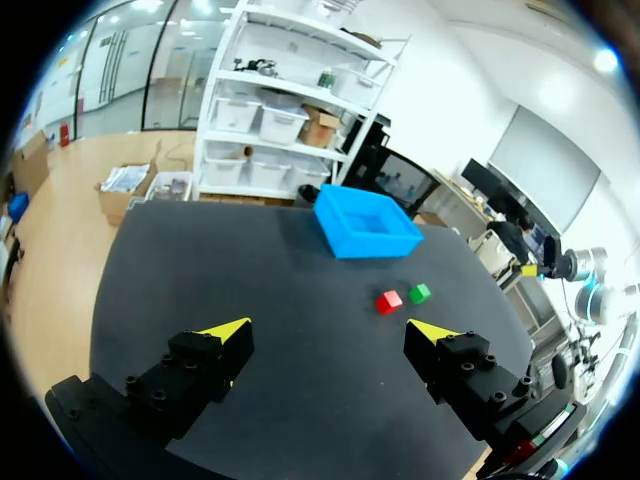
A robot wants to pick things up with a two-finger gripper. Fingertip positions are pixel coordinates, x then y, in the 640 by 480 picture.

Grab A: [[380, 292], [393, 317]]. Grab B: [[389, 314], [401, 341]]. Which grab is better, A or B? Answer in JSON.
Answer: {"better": "A", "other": "finger_hits_object"}

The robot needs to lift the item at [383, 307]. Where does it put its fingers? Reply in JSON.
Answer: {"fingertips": [[370, 292], [401, 316]]}

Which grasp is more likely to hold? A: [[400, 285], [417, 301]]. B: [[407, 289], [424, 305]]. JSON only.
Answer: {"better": "B", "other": "finger_hits_object"}

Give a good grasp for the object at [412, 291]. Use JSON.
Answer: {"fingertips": [[410, 283], [427, 307]]}

